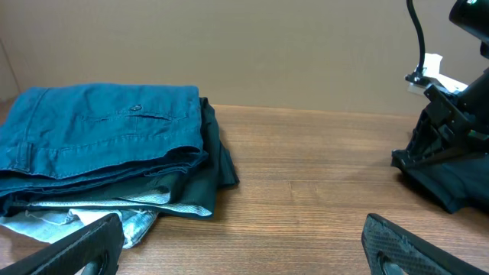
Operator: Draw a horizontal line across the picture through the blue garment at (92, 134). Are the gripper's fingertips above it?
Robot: No.
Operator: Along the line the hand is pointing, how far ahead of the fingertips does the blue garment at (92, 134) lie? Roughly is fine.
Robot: Roughly 20 cm.
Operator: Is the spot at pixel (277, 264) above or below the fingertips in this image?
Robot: Below.
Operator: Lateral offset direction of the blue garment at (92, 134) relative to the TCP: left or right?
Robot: Left.
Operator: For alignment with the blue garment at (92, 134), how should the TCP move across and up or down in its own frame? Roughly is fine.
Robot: Left: 18 cm / down: 6 cm.
